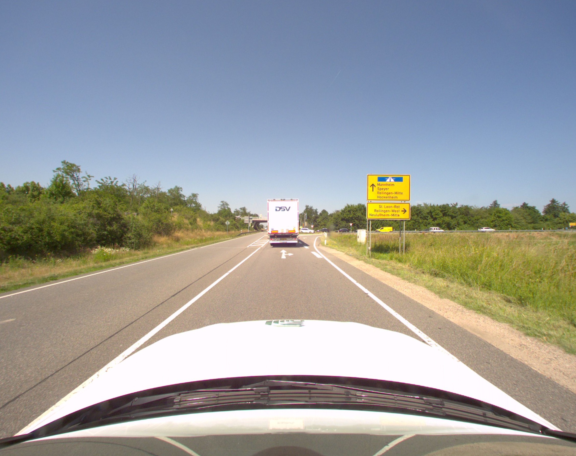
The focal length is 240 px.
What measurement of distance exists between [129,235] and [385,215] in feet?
60.7

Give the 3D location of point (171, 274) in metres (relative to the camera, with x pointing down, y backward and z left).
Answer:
(1.60, -8.29, 4.07)

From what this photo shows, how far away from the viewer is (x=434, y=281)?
723 centimetres

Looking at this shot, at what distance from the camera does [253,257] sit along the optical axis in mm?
13229

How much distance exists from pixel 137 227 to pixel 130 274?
12.6 metres

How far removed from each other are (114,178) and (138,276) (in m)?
49.3

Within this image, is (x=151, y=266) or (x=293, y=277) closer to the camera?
(x=293, y=277)

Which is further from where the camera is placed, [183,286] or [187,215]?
[187,215]

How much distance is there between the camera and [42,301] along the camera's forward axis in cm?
521

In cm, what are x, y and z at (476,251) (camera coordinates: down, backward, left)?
(85, -897, -688)

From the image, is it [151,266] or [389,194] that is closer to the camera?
[151,266]

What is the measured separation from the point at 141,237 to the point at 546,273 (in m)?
25.0

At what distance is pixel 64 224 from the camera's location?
13122 mm

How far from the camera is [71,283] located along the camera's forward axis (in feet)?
22.6

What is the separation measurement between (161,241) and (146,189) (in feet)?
110

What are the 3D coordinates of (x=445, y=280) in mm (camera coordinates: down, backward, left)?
(1602, -7602, -4887)

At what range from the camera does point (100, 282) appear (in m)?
7.04

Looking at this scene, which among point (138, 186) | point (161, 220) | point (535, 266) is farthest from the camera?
point (138, 186)

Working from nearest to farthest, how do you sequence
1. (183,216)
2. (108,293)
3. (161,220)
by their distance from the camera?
1. (108,293)
2. (161,220)
3. (183,216)

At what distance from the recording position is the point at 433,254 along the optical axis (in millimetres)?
9000

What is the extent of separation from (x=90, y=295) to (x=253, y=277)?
411 cm

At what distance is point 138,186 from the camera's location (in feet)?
163

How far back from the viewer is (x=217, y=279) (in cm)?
729
